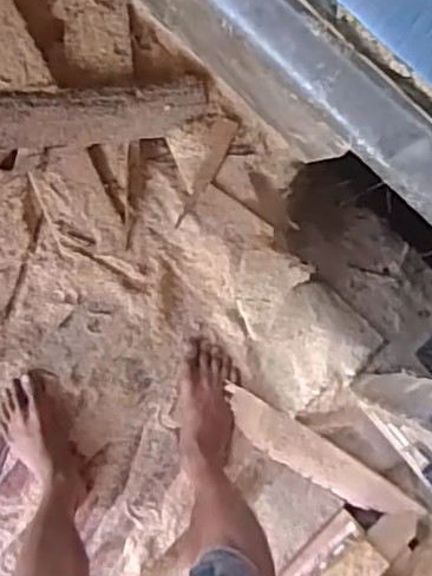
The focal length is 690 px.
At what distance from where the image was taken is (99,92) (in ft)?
3.71

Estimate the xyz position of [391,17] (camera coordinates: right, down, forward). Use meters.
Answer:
(0.118, -0.183, 0.462)

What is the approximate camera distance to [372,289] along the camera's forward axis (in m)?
1.33

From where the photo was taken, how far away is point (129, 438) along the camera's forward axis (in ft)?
4.25

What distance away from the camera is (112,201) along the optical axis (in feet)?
3.96

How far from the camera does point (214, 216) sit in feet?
3.94

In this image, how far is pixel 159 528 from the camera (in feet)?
4.31

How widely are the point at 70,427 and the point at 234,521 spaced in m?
0.39

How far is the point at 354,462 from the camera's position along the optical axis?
1388mm

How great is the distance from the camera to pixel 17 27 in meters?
1.08

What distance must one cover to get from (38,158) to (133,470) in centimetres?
57.9

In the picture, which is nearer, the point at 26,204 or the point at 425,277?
the point at 26,204

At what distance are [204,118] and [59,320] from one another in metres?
0.44

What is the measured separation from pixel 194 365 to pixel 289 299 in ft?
0.68

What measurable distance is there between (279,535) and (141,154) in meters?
0.74

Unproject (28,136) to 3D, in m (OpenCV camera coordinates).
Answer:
(-0.321, -0.260, 1.142)

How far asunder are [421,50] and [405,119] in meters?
0.05

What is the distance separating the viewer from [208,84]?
3.833 ft

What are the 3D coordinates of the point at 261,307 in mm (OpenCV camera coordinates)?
(73, 26, 1225)
